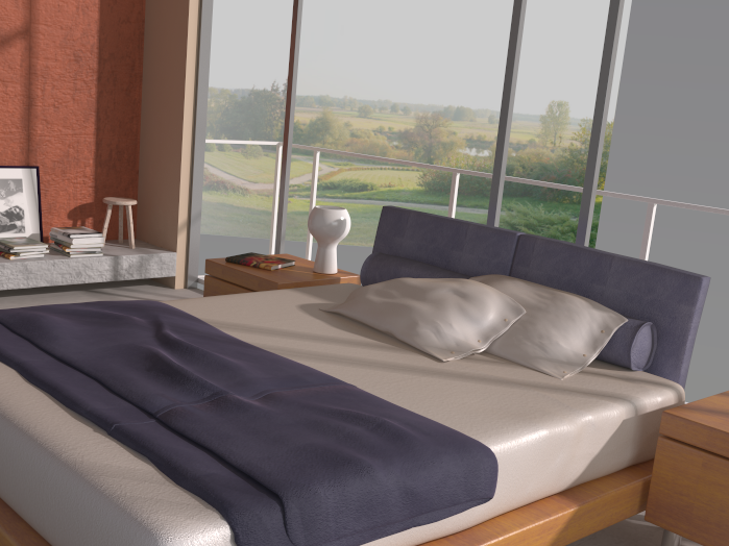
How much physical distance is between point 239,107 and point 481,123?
607 cm

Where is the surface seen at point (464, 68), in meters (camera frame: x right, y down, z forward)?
(2.47, -5.07, 23.22)

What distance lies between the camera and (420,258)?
4.41 meters

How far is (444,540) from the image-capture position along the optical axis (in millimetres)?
2556

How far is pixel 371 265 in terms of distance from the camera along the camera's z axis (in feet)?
14.5

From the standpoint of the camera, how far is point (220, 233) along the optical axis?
23.6 m

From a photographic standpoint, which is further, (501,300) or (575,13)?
(575,13)

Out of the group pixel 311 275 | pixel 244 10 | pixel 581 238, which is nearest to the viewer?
pixel 581 238

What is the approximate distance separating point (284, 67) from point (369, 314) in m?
20.0

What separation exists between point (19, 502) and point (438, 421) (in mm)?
1192

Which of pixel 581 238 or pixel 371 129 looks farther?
pixel 371 129

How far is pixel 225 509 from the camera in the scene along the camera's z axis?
202 centimetres

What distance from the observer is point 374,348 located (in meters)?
3.45

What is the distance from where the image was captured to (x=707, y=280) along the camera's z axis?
11.5ft

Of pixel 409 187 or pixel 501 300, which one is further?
pixel 409 187

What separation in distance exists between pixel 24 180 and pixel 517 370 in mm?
4229

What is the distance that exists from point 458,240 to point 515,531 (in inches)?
72.2

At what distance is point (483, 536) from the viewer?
2.61m

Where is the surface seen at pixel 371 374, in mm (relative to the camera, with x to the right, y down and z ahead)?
(24, 344, 3124)

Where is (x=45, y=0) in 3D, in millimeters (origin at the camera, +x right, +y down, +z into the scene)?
(-2151, -1840, 6162)

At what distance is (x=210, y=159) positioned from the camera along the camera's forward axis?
2319 centimetres

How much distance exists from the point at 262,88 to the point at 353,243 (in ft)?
14.9

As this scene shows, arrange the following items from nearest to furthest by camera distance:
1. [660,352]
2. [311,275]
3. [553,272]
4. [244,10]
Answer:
[660,352] → [553,272] → [311,275] → [244,10]
